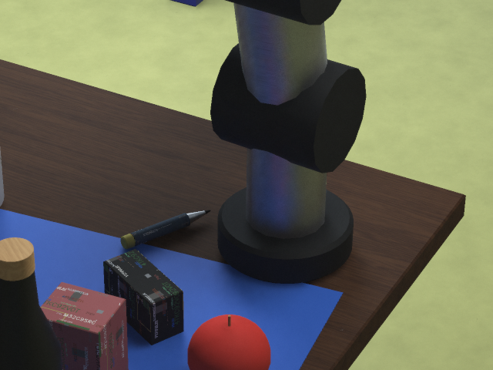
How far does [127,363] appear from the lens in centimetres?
144.6

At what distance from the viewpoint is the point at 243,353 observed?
1.397m

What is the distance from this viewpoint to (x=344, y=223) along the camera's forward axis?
1591 mm

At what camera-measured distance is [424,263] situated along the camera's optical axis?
1.633 m

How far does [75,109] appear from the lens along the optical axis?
1828 millimetres

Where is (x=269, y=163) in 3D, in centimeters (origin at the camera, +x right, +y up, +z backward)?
(2.1, 2.0, -152.7)

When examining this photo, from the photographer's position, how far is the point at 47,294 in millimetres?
1552

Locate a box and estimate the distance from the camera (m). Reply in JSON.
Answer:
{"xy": [145, 296], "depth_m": 1.475}

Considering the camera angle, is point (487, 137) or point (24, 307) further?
point (487, 137)

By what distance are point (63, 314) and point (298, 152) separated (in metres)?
0.259

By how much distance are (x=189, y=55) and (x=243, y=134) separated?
1865 millimetres

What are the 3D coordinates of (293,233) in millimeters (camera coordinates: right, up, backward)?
(44, -45, -1567)

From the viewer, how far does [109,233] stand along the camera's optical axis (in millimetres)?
1635

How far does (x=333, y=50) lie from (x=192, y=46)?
28.4 cm

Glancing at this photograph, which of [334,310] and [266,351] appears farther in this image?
[334,310]

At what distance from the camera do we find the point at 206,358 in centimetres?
140.0

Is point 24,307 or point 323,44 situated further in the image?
point 323,44

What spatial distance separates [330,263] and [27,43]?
193.4cm
